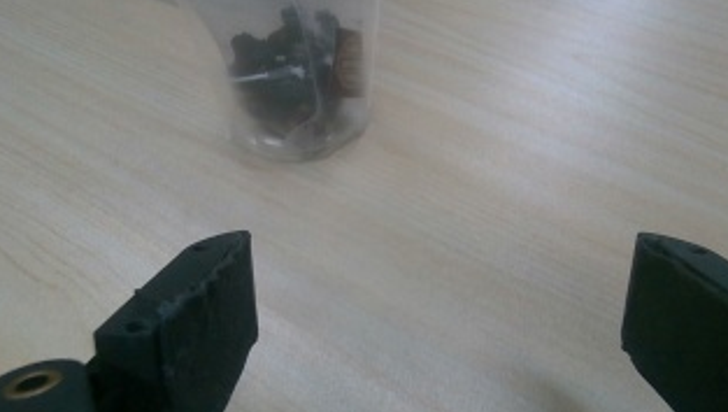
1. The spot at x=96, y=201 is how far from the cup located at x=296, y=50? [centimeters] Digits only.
7.4
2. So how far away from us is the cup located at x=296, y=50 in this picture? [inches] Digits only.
5.5
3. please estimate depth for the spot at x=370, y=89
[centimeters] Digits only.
18.7
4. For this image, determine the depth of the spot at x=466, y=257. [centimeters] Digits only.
13.9
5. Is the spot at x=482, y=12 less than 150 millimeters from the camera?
no
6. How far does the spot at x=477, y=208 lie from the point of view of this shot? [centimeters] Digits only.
15.0
